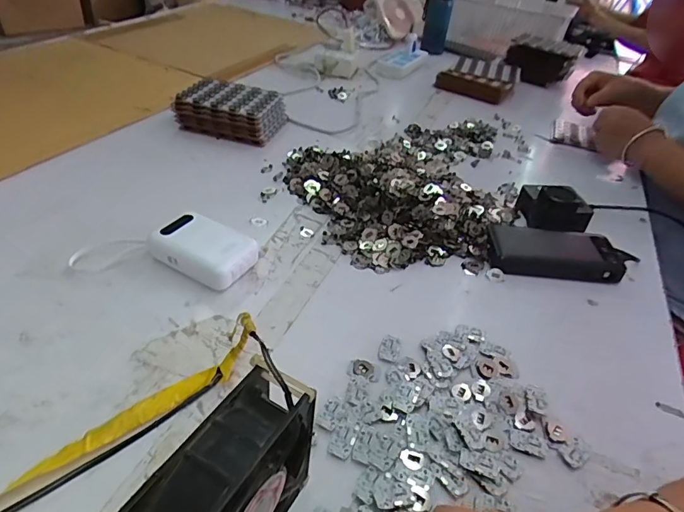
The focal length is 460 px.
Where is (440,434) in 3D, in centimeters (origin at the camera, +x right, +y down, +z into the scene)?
(8.0, 14.4, 37.0)

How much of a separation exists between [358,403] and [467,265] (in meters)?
0.242

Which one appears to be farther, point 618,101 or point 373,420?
point 618,101

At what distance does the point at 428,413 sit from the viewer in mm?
382

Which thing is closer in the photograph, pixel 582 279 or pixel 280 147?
pixel 582 279

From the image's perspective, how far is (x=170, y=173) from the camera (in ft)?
2.052

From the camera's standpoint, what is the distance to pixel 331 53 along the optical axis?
3.402ft

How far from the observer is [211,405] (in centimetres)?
38.3

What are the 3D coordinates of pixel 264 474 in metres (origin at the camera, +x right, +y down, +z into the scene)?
(-0.043, 0.122, 0.255)

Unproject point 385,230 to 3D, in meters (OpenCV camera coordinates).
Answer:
(0.054, -0.032, 0.566)

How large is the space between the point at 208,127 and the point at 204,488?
632mm

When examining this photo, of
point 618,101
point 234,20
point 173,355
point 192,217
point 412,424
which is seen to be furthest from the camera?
point 234,20

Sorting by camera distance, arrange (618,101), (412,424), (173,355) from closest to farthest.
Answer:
1. (412,424)
2. (173,355)
3. (618,101)

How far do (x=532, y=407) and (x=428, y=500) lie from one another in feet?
0.423

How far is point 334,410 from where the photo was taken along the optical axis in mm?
382

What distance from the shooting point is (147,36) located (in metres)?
1.220

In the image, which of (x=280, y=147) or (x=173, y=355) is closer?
(x=173, y=355)

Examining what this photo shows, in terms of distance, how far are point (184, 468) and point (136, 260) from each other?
32.4 centimetres

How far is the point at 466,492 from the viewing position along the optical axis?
339mm

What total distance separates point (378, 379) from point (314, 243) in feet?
0.678

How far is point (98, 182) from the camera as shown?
602 mm

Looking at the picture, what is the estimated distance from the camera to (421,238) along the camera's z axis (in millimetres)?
560

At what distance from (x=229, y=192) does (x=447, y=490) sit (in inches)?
17.24
